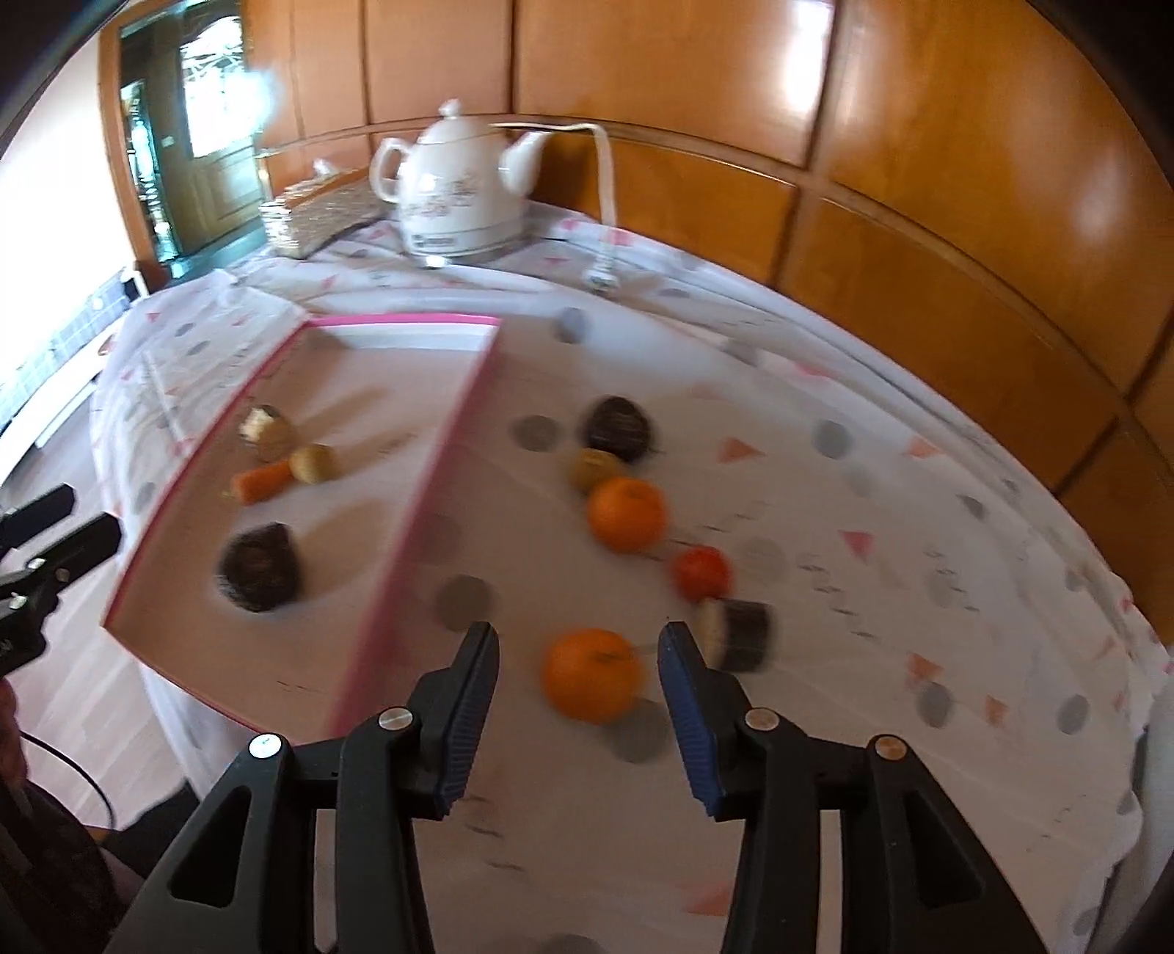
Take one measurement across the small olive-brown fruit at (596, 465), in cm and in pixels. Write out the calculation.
Physical size: about 2.8 cm
Endpoints: (569, 479), (614, 456)
Apparent size = sqrt((614 - 569)^2 + (479 - 456)^2) = 51 px
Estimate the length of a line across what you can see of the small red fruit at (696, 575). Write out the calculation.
Physical size: about 3.0 cm
Endpoints: (673, 581), (731, 566)
Apparent size = sqrt((731 - 673)^2 + (581 - 566)^2) = 60 px
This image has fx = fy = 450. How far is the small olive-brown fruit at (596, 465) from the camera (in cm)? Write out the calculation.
Depth = focal length * physical size / apparent size = 450 * 2.8 / 51 = 24.7 cm
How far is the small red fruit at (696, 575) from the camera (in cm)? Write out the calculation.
Depth = focal length * physical size / apparent size = 450 * 3.0 / 60 = 22.5 cm
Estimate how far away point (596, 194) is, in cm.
43.7
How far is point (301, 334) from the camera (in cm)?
31.7
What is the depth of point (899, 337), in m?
0.329
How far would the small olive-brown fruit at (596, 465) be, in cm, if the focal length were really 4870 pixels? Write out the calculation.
Depth = focal length * physical size / apparent size = 4870 * 2.8 / 51 = 267.4 cm
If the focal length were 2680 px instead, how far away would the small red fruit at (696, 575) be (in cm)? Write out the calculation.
Depth = focal length * physical size / apparent size = 2680 * 3.0 / 60 = 134.0 cm
